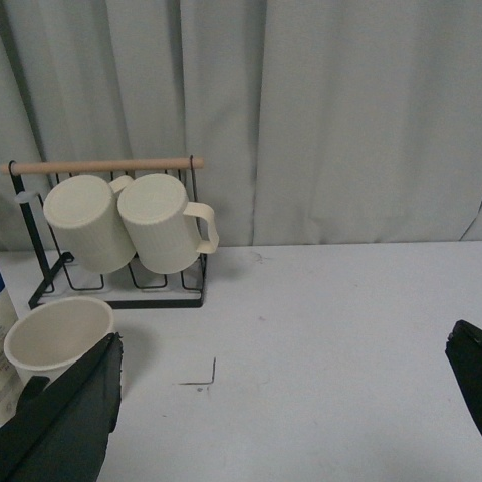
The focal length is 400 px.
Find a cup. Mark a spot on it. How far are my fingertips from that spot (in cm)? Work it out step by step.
Where the fingertips would meet: pixel (267, 335), depth ≈ 10.0 cm
Cup: pixel (157, 210), depth ≈ 41.8 cm
Ahead = object depth - fingertip depth = 41.8 - 10.0 = 31.8 cm
Right of the fingertips ≈ -9.1 cm
Down from the fingertips ≈ -6.0 cm
Total distance = √(ahead² + right² + down²) = √(31.8² + (-9.1)² + (-6.0)²) = 33.6 cm
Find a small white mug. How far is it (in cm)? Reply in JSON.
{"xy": [60, 330], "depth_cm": 40.5}
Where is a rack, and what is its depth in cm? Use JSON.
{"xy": [139, 295], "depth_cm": 53.0}
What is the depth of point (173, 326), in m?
0.485
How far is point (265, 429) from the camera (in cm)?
36.2
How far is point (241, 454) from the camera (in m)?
0.342
